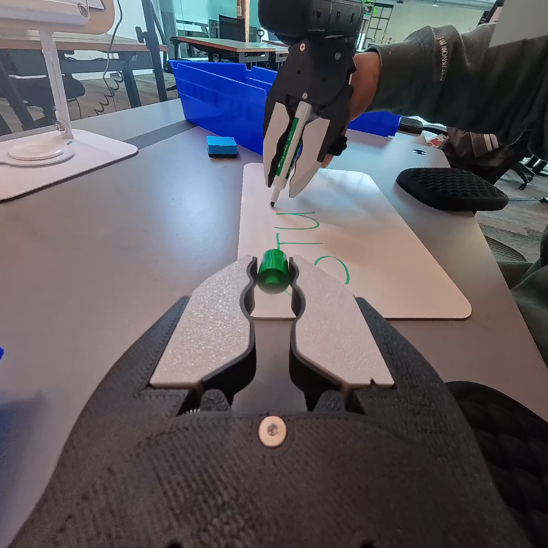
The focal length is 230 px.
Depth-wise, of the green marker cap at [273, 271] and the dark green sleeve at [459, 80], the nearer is the green marker cap.
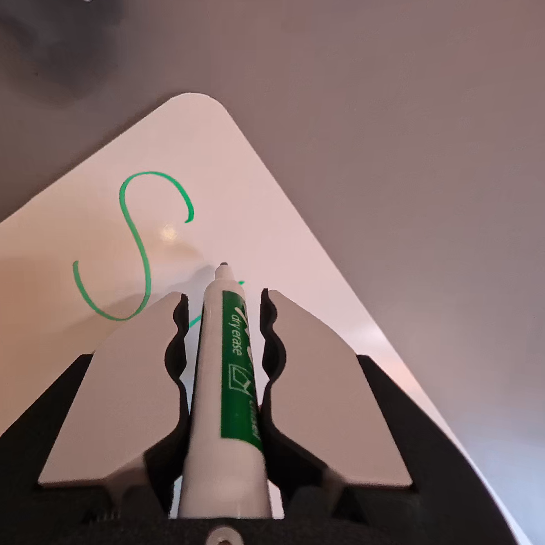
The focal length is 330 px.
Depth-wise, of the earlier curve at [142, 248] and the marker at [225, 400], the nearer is the marker.
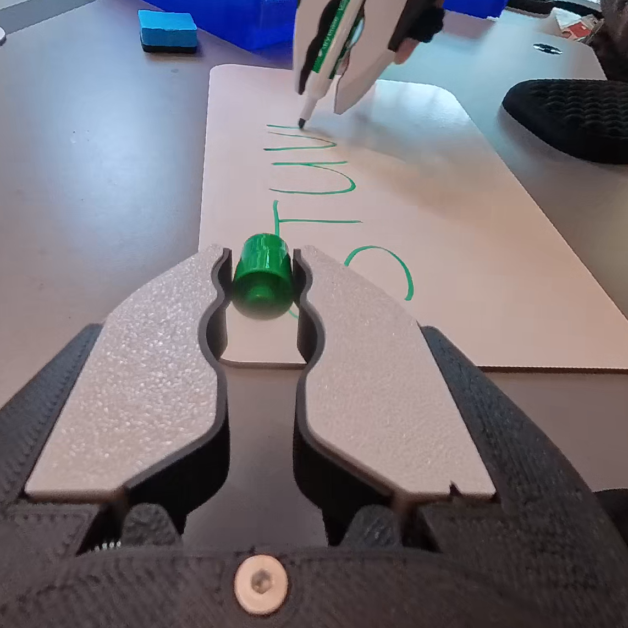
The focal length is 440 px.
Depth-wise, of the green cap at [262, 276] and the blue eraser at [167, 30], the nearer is the green cap.
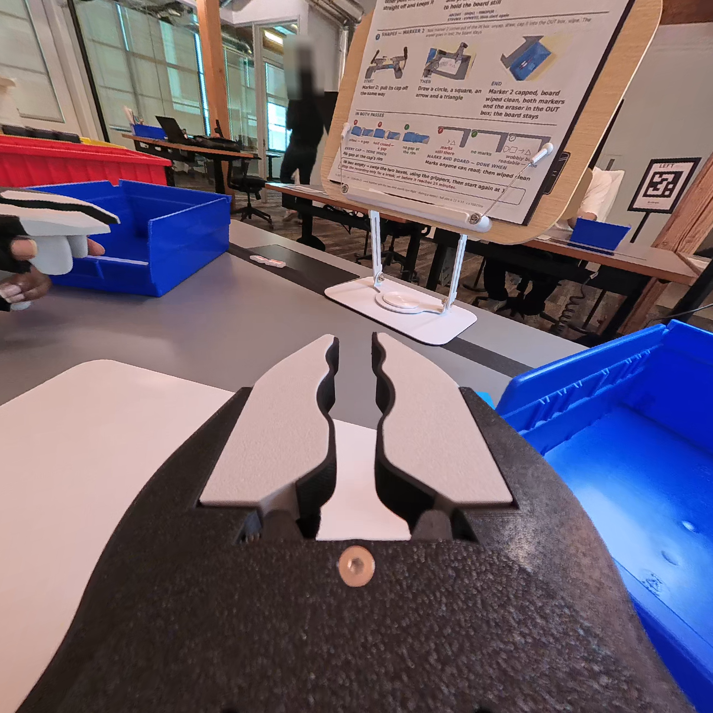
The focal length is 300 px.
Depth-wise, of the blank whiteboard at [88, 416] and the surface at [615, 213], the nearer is the blank whiteboard at [88, 416].
